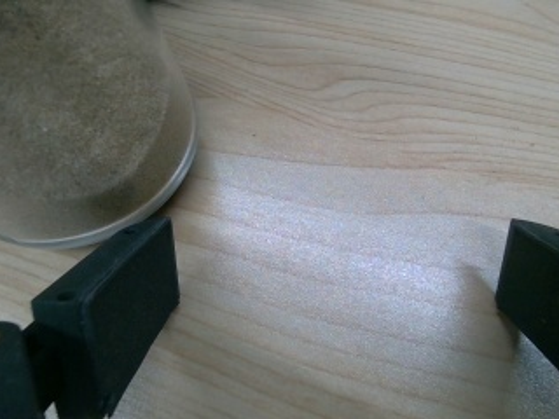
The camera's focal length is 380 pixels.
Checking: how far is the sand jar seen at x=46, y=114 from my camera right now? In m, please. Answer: Maybe 0.096 meters.
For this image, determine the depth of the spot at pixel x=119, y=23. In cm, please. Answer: Roughly 10.1 centimeters from the viewpoint.
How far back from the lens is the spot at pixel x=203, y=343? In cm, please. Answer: That's 12.6 centimeters.
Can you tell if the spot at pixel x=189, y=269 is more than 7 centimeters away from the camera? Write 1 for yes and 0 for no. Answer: 1
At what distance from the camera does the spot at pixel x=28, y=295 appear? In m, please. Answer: Somewhere near 0.139 meters.
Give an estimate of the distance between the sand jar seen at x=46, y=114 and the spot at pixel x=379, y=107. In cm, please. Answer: Around 12.0 centimeters.
